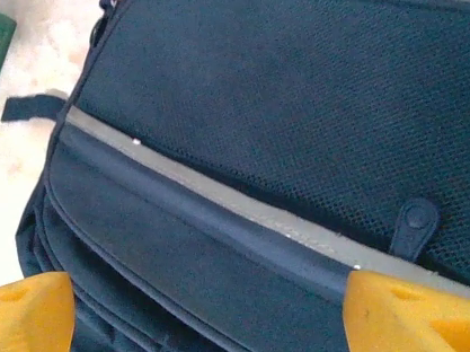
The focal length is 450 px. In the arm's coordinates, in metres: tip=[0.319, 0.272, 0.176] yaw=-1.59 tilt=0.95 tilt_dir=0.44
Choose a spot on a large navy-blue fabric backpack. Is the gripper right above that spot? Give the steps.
Large navy-blue fabric backpack: pixel (320, 94)
Spot straight below the gripper: (332, 294)
Offset right in the image ≈ 0.000 m
Offset up in the image ≈ 0.083 m
Image right, in the arm's axes = (cos(yaw), sin(yaw)) = (cos(-1.59), sin(-1.59)) = (-0.019, -1.000)
Image up, in the arm's axes = (-sin(yaw), cos(yaw)) = (1.000, -0.019)
Move = offset right × image right + offset up × image up = 0.000 × (-0.019, -1.000) + 0.083 × (1.000, -0.019) = (0.083, -0.002) m
New position = tip + move = (0.319, 0.272) + (0.083, -0.002) = (0.402, 0.270) m
Length of the move = √(0.083² + (-0.002)²) = 0.083 m
Lined up (within 0.02 m)? 0.083 ≥ 0.02, so no
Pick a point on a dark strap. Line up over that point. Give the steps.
Dark strap: pixel (42, 105)
Spot straight below the gripper: (332, 294)
Offset right in the image ≈ -0.262 m
Offset up in the image ≈ 0.158 m
Image right, in the arm's axes = (cos(yaw), sin(yaw)) = (cos(-1.59), sin(-1.59)) = (-0.019, -1.000)
Image up, in the arm's axes = (-sin(yaw), cos(yaw)) = (1.000, -0.019)
Move = offset right × image right + offset up × image up = -0.262 × (-0.019, -1.000) + 0.158 × (1.000, -0.019) = (0.163, 0.259) m
New position = tip + move = (0.319, 0.272) + (0.163, 0.259) = (0.482, 0.531) m
Length of the move = √(0.163² + 0.259²) = 0.306 m
Lined up already (within 0.02 m)? 0.306 ≥ 0.02, so no
